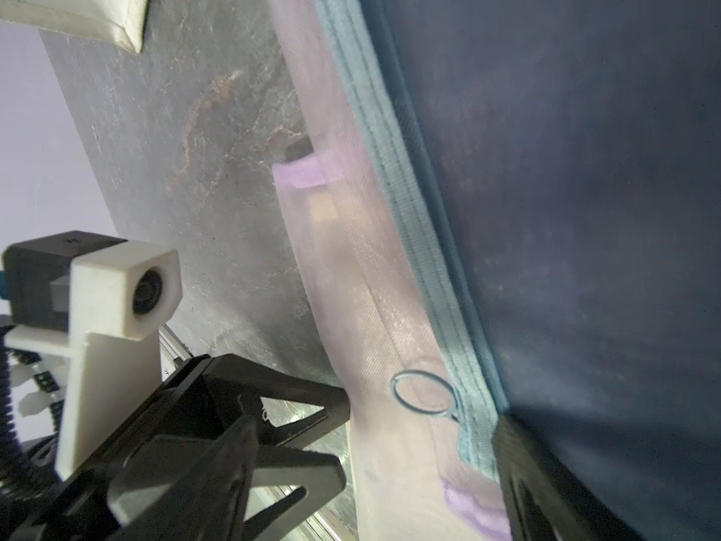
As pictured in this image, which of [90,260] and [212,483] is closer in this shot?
[212,483]

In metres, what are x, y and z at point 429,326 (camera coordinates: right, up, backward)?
(0.024, -0.018, -0.103)

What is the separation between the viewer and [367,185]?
10.3 cm

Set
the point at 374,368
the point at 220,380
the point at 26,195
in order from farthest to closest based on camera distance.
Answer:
the point at 26,195 > the point at 220,380 > the point at 374,368

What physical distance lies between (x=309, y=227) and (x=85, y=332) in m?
0.086

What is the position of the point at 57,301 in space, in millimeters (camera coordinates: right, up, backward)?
(-106, -10, -111)

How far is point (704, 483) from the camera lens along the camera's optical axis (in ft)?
0.213

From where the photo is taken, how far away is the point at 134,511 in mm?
116

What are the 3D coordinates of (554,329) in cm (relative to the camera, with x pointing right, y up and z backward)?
(4.9, -1.4, -7.4)

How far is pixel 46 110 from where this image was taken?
0.504 m

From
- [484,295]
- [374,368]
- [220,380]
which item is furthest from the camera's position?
[220,380]

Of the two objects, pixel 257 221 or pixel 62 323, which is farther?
pixel 257 221

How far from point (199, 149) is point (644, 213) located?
222 mm

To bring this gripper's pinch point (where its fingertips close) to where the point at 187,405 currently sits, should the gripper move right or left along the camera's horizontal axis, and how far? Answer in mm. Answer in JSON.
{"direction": "left", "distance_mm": 90}

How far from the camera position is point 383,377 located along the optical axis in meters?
0.135

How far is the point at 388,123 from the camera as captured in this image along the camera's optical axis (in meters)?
0.084

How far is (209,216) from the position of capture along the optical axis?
0.225m

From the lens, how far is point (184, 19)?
158mm

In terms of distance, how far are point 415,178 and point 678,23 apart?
54 millimetres

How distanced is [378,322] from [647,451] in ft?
0.275

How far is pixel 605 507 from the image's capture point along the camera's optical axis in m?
0.063

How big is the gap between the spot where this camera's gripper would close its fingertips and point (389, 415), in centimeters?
4.9

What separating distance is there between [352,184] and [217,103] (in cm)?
10.6

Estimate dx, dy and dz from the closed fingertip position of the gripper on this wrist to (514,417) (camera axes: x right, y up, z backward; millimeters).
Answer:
(42, 7, 5)

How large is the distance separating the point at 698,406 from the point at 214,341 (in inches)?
14.35

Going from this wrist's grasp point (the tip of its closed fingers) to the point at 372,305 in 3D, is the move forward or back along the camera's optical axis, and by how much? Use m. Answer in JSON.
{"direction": "forward", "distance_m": 0.028}

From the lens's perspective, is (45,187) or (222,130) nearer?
(222,130)
